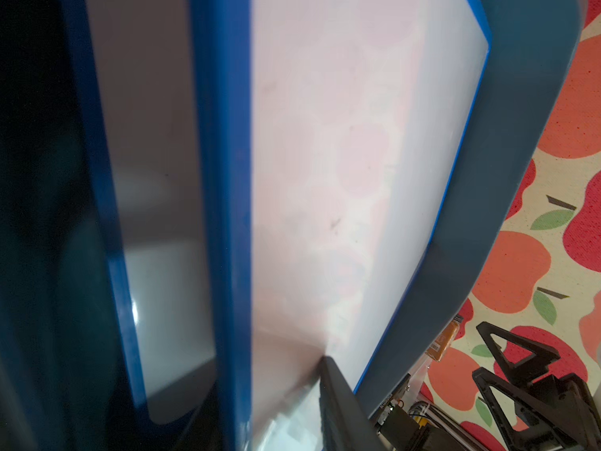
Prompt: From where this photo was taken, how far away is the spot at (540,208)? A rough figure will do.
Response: 57 cm.

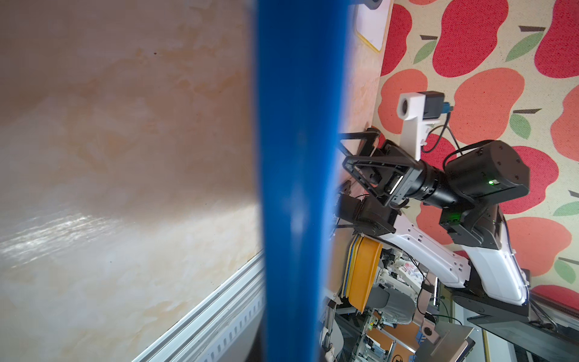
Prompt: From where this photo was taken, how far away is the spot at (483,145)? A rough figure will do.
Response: 26 cm.

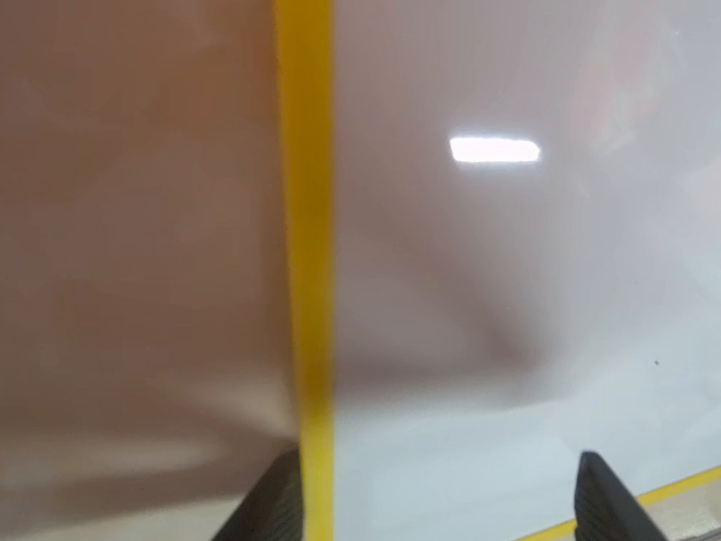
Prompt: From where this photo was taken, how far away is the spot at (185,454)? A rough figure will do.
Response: 9 cm.

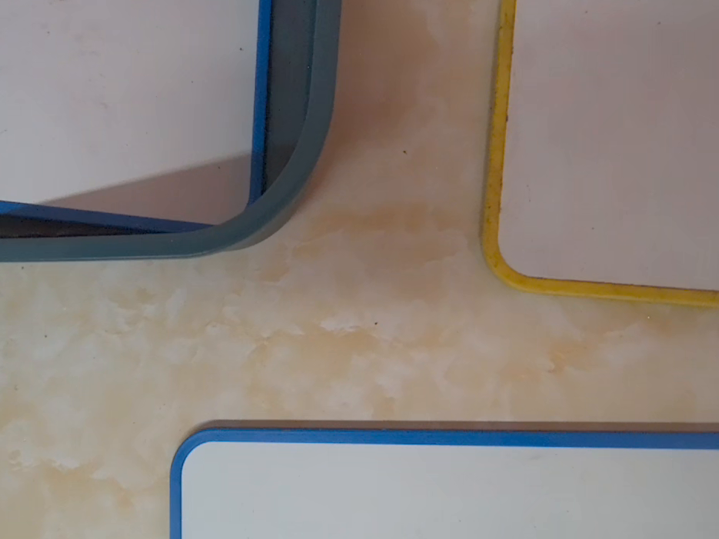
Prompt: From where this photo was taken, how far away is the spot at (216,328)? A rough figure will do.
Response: 24 cm.

